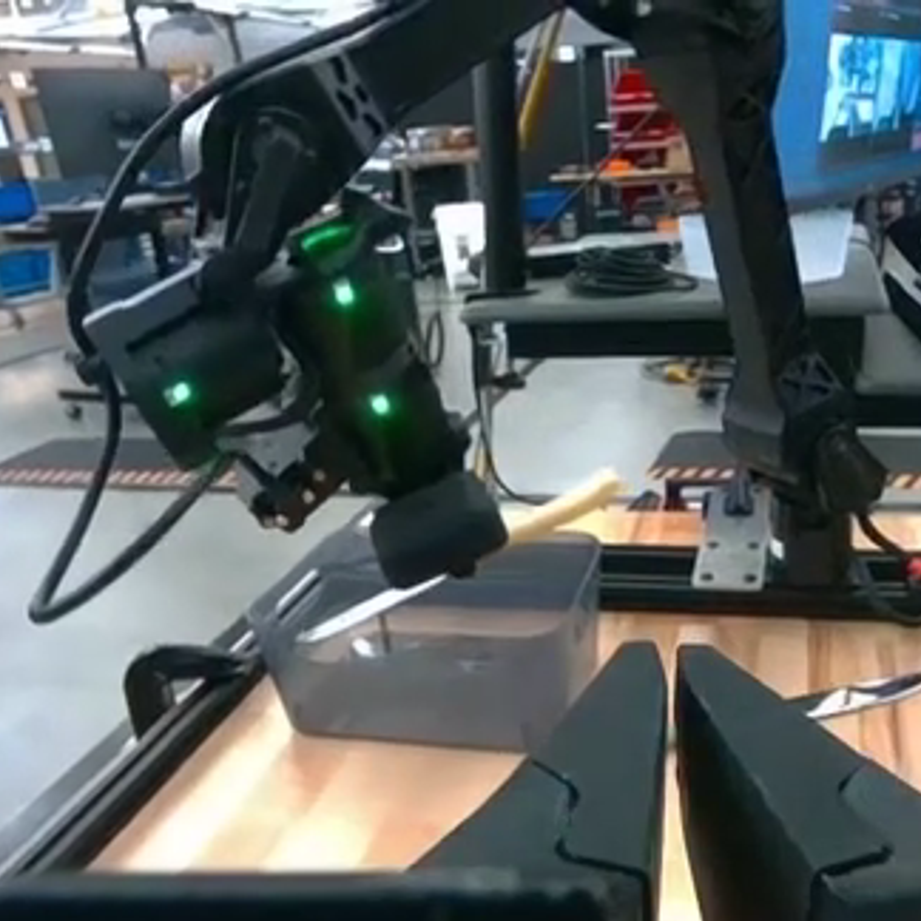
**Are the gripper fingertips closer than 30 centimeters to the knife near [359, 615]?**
nope

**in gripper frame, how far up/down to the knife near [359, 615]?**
down 17.8 centimeters

